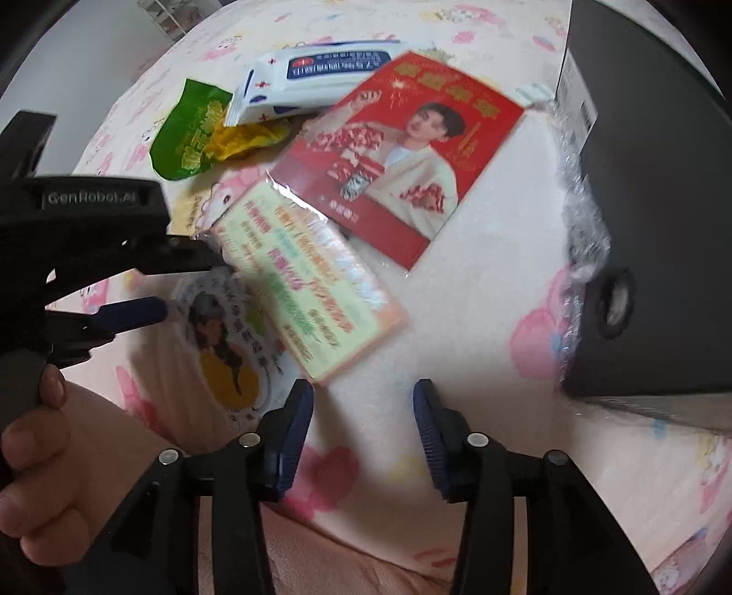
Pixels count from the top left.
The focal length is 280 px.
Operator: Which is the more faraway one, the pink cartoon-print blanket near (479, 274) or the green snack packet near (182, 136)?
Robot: the green snack packet
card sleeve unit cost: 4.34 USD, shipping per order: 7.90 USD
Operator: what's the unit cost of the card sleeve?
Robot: 4.34 USD
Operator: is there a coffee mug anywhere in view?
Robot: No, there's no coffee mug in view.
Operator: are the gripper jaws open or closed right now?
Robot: The gripper jaws are open, with a gap between them.
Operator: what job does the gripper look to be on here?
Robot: Picking up small items from a printed cloth
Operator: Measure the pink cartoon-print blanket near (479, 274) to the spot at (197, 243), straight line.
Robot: approximately 11.4 cm
